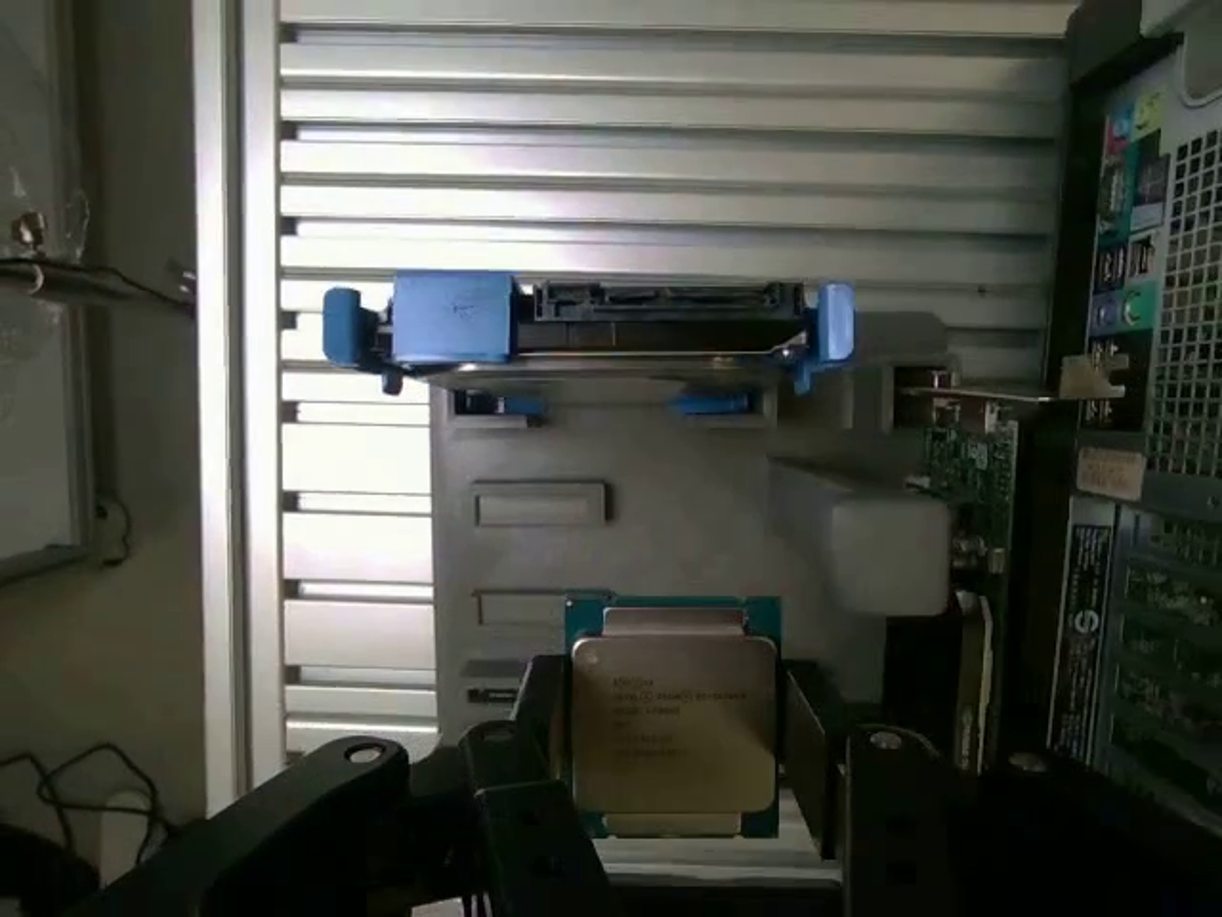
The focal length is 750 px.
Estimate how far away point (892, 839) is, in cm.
8.1
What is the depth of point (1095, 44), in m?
0.278
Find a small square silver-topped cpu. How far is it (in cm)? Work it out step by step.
Location: (673, 711)
Endpoints: (674, 635), (674, 812)
Size in pixels = 812 - 635 = 177 px
Real size ≈ 3.3 cm
Depth = focal length × real size / size in pixels = 750 × 3.3 / 177 = 14.0 cm
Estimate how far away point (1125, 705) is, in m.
0.295
